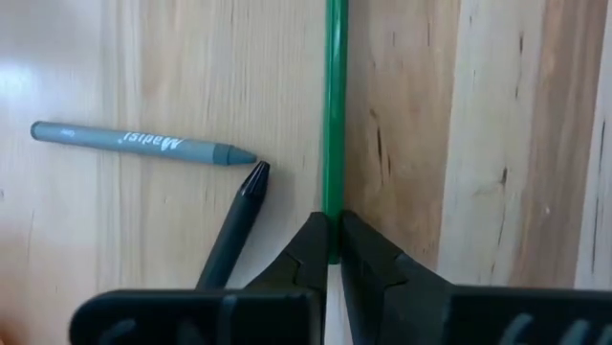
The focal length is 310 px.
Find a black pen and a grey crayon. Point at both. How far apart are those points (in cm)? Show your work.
Black pen: pixel (231, 230), depth ~ 10.0 cm
Grey crayon: pixel (135, 144), depth ~ 10.2 cm
Difference across the image ~ 4.3 cm
Depth difference = 10.2 - 10.0 = 0.2 cm
Distance = sqrt(difference across the image**2 + depth difference**2) = sqrt(4.3**2 + 0.2**2) = 4.3 cm
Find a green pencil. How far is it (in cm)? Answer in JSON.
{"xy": [334, 115], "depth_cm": 9.5}
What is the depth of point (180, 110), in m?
0.10
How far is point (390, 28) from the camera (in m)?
0.09
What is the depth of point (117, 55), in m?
0.10
